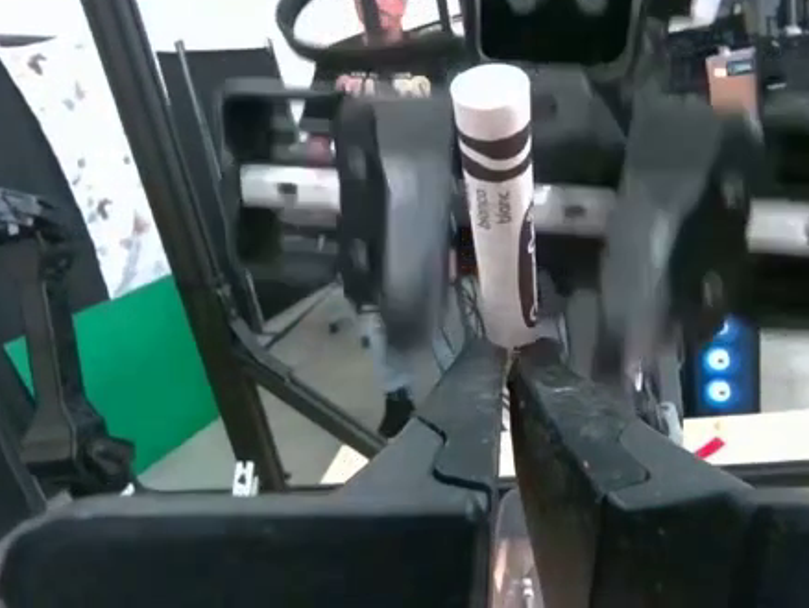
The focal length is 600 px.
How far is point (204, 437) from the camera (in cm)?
283.1
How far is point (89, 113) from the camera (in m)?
2.57
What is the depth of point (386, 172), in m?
0.13
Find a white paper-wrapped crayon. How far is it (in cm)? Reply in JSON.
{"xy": [494, 202], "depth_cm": 9.3}
